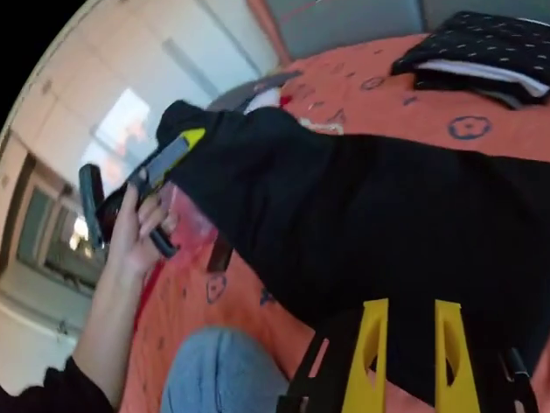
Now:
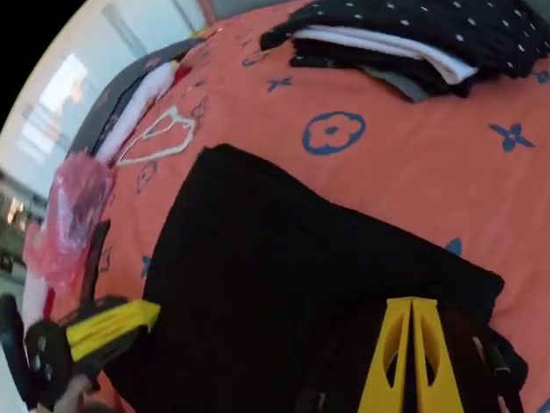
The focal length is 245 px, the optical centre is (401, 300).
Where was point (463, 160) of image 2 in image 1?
out of view
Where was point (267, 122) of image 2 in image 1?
[413, 123]
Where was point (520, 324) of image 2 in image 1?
out of view
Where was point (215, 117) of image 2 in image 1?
[359, 123]
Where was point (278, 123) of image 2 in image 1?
[423, 124]
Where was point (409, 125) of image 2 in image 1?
[517, 123]
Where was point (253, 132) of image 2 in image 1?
[404, 129]
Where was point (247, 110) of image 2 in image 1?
[389, 116]
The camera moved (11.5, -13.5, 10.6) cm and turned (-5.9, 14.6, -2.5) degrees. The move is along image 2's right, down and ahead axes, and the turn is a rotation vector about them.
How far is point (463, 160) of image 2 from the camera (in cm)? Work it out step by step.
In image 1: out of view, so can't triangulate
Depth by eye ≈ 20.7 cm
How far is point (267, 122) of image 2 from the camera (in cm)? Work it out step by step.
In image 1: (413, 123)
Lens distortion: too large to triangulate
Depth by eye ≈ 23.6 cm
